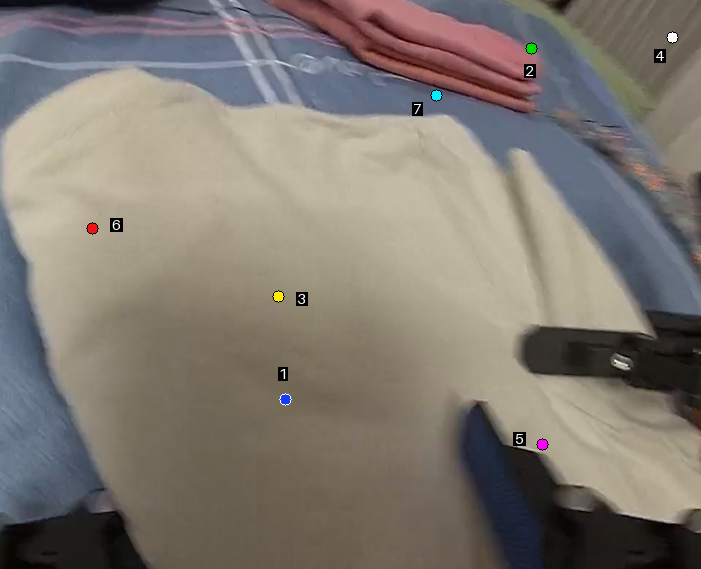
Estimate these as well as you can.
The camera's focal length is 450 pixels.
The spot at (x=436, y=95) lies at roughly twenty-nine centimetres from the camera.
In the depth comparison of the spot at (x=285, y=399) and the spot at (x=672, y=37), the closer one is the spot at (x=285, y=399).
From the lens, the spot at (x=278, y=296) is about eleven centimetres away.
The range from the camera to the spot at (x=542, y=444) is twelve centimetres.
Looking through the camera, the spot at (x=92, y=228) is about ten centimetres away.
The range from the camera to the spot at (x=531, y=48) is sixty-seven centimetres.
